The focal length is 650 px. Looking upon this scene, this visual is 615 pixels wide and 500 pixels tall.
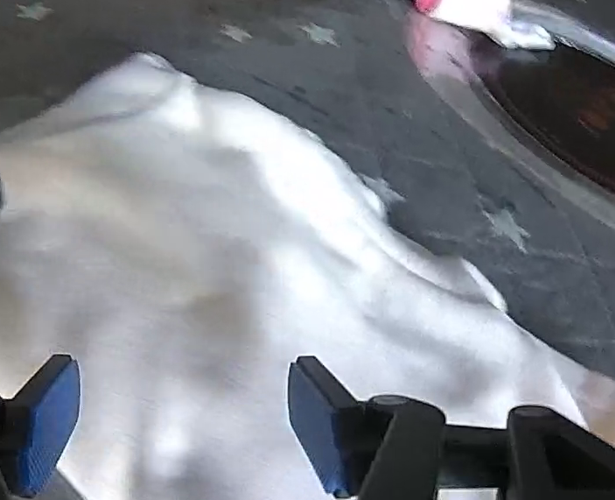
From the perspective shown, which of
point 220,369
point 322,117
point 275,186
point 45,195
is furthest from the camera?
point 322,117

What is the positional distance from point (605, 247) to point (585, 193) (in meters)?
0.046

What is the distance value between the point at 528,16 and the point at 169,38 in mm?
350

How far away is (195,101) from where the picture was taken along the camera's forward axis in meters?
0.269

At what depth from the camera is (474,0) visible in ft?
1.517

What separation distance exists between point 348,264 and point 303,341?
0.042 metres

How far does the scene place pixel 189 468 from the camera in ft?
0.573

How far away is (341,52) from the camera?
40.2 cm

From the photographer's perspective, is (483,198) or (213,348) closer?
(213,348)

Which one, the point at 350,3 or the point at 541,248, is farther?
the point at 350,3

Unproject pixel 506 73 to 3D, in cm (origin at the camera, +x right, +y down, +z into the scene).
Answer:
(14.8, -12.3, 44.6)

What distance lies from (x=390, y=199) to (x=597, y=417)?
0.462 feet

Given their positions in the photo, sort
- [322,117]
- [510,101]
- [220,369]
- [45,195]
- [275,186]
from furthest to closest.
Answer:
1. [510,101]
2. [322,117]
3. [275,186]
4. [45,195]
5. [220,369]

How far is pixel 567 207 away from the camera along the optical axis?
13.54 inches

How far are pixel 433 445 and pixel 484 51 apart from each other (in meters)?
0.432

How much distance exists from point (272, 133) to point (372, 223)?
0.056 m

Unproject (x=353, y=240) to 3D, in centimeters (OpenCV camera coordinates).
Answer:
(1.8, -0.4, 24.6)

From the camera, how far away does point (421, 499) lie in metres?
0.072

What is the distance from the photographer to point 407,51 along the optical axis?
42.7 cm

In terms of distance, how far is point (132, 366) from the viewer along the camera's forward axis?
0.625 feet

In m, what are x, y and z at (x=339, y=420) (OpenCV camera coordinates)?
(0.006, 0.026, 0.099)

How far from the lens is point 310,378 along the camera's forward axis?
0.114m
